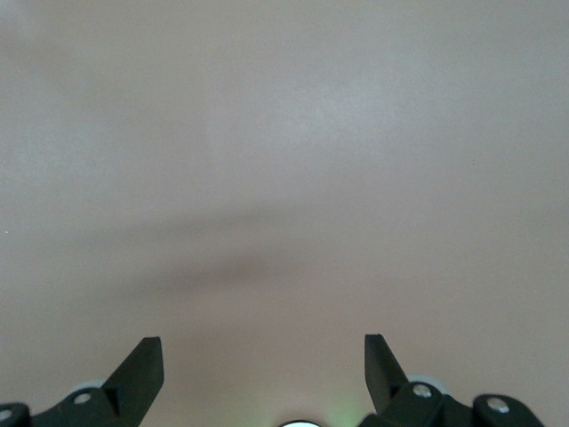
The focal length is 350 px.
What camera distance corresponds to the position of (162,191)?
0.630 meters

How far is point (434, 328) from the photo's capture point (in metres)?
0.670

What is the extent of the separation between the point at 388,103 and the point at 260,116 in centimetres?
22.7

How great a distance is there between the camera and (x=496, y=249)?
2.106ft

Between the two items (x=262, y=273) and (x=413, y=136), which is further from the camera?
(x=262, y=273)

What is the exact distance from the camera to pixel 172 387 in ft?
2.287

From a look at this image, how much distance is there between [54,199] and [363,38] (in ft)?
2.056

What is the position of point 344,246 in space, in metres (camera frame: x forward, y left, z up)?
(0.644, -0.108, -0.060)

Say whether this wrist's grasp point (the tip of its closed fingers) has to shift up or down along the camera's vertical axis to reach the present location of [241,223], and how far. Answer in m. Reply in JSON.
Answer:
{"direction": "up", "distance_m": 0.043}

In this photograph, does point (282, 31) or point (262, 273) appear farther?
point (262, 273)

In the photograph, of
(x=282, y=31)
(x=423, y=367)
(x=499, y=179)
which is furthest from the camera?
(x=423, y=367)

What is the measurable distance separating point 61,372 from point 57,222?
311 mm

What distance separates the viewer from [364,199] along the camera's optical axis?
2.064ft

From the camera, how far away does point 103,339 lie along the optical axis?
0.680 metres

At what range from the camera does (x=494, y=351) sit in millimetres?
677

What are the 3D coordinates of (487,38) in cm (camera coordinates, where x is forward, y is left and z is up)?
(58.0, -34.2, 30.0)

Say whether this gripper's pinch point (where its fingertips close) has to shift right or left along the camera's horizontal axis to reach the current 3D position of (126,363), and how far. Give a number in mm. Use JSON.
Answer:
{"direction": "left", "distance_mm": 49}

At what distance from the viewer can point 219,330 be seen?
0.675 meters

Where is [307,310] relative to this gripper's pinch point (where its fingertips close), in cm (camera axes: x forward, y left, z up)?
(50.2, -5.0, -12.4)

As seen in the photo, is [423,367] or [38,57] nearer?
[38,57]

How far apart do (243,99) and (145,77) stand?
0.175 m

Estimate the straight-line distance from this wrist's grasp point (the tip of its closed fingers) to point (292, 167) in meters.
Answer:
0.480

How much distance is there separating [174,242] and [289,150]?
27.4cm

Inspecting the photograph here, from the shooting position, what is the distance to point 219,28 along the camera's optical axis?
1.909 ft

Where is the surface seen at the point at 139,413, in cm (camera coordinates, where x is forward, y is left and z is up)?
(12.4, 5.4, -7.2)

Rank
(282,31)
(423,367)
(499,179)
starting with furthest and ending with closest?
(423,367) > (499,179) > (282,31)

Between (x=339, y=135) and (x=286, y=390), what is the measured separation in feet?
1.681
